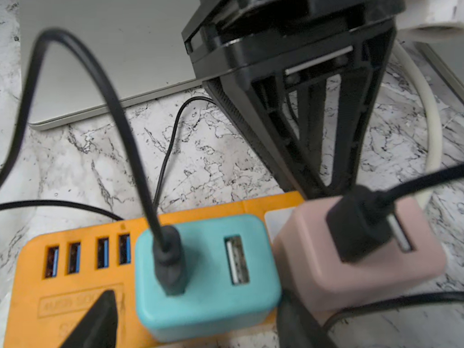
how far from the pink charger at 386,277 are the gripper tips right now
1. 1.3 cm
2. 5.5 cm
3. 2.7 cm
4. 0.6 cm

2. 5.5 cm

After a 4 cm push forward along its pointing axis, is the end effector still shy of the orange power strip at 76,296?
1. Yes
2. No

2. No

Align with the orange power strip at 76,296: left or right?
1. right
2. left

2. left

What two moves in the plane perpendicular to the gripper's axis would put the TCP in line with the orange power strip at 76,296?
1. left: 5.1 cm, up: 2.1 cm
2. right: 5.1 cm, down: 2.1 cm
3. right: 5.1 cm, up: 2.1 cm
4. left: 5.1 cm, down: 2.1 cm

4. left: 5.1 cm, down: 2.1 cm

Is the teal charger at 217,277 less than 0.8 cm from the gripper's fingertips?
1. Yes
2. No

2. No

